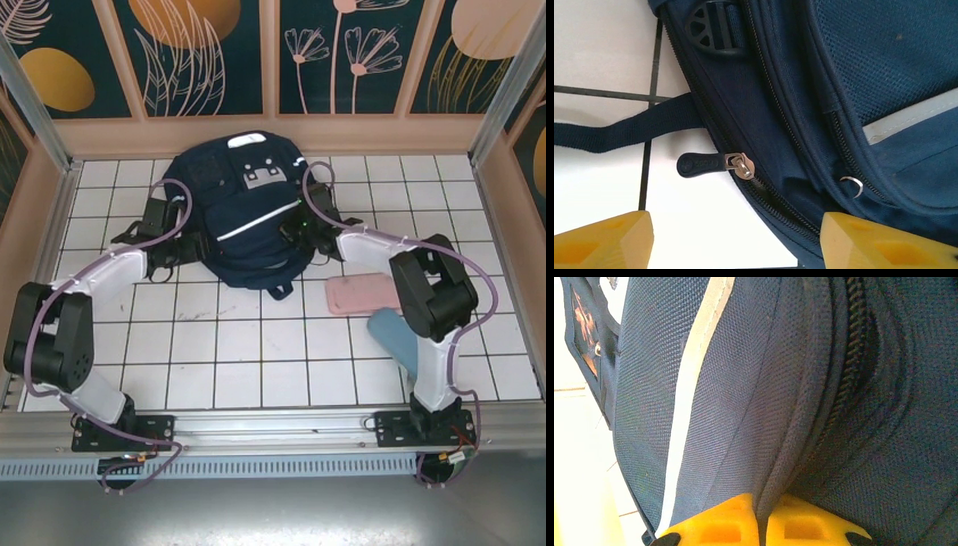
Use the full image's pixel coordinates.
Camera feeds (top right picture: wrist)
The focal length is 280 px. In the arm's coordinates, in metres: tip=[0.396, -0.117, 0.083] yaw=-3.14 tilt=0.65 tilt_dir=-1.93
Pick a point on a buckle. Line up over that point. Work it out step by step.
Buckle: pixel (715, 25)
Spot straight below the gripper: (704, 198)
Gap right in the image ≈ -0.003 m
Gap up in the image ≈ 0.087 m
Image right, in the arm's axes = (cos(yaw), sin(yaw)) = (cos(-3.14), sin(-3.14)) = (-1.000, -0.002)
Image up, in the arm's axes = (-sin(yaw), cos(yaw)) = (0.002, -1.000)
Move = gap right × image right + gap up × image up = -0.003 × (-1.000, -0.002) + 0.087 × (0.002, -1.000) = (0.003, -0.087) m
Goal = tip + move = (0.396, -0.117) + (0.003, -0.087) = (0.399, -0.204) m
Distance to move = √(0.003² + (-0.087)²) = 0.087 m
Lined up before the move (within 0.02 m)? 0.087 ≥ 0.02, so no
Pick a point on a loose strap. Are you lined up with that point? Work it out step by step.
Loose strap: pixel (596, 132)
Spot straight below the gripper: (704, 198)
Gap right in the image ≈ -0.060 m
Gap up in the image ≈ 0.037 m
Image right, in the arm's axes = (cos(yaw), sin(yaw)) = (cos(-3.14), sin(-3.14)) = (-1.000, -0.002)
Image up, in the arm's axes = (-sin(yaw), cos(yaw)) = (0.002, -1.000)
Move = gap right × image right + gap up × image up = -0.060 × (-1.000, -0.002) + 0.037 × (0.002, -1.000) = (0.060, -0.037) m
Goal = tip + move = (0.396, -0.117) + (0.060, -0.037) = (0.456, -0.154) m
Distance to move = √(0.060² + (-0.037)²) = 0.070 m
Lined up (within 0.02 m)? 0.070 ≥ 0.02, so no
